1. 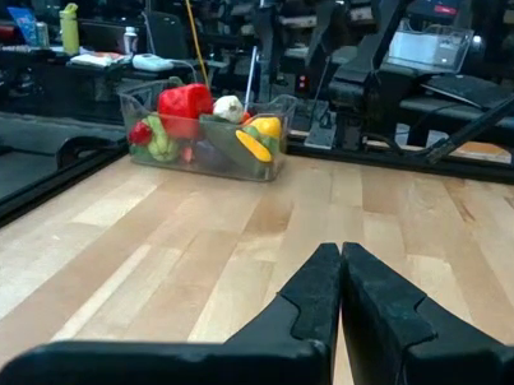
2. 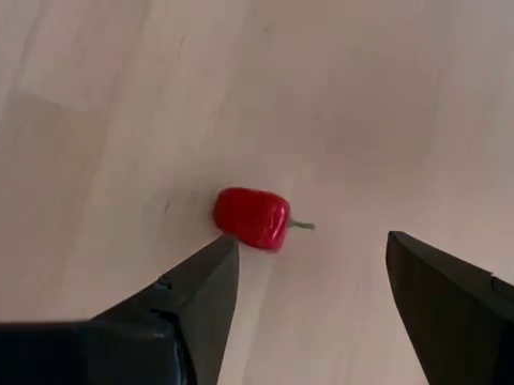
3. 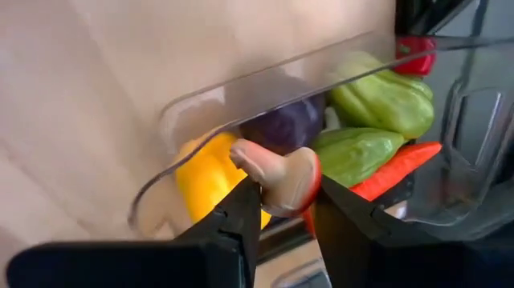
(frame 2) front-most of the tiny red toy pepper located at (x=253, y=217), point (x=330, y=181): tiny red toy pepper located at (x=253, y=217)
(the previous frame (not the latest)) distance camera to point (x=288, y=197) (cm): 18.5
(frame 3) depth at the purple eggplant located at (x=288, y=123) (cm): 18.5
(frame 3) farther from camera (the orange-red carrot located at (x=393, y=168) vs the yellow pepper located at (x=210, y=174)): orange-red carrot
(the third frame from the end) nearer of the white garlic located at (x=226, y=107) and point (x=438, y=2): white garlic located at (x=226, y=107)
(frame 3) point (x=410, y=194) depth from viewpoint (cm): 34.4
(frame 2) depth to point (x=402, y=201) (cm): 19.3
